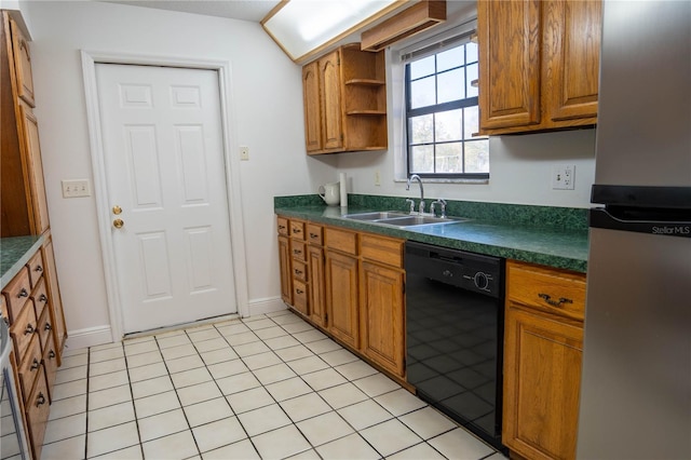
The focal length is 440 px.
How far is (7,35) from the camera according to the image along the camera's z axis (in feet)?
7.47

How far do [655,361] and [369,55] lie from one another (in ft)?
8.86

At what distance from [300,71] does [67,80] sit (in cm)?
171

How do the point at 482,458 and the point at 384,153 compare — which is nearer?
the point at 482,458

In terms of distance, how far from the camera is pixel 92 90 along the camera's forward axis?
301cm

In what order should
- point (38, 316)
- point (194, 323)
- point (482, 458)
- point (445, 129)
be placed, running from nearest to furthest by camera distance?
point (482, 458)
point (38, 316)
point (445, 129)
point (194, 323)

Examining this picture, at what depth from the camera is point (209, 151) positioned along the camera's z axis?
348cm

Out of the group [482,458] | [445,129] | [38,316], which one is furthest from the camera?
[445,129]

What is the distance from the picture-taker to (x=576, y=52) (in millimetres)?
1600

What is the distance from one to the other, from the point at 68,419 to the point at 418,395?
1.78 metres

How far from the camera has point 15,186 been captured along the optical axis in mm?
2439

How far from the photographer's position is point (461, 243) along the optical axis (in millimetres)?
1822

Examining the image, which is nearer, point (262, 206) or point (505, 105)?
point (505, 105)

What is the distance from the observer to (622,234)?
3.51 feet

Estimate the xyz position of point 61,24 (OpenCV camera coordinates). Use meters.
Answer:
(-1.89, -1.36, 2.91)

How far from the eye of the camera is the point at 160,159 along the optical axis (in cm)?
332

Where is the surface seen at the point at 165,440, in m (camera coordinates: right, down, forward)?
(-0.82, 0.96, 2.01)

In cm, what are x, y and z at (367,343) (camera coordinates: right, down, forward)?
(13, 68, 260)

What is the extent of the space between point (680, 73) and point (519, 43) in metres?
0.95

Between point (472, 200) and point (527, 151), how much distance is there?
0.46m

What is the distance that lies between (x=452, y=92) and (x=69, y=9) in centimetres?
259

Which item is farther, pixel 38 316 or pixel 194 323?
pixel 194 323

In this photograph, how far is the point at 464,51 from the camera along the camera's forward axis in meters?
2.64
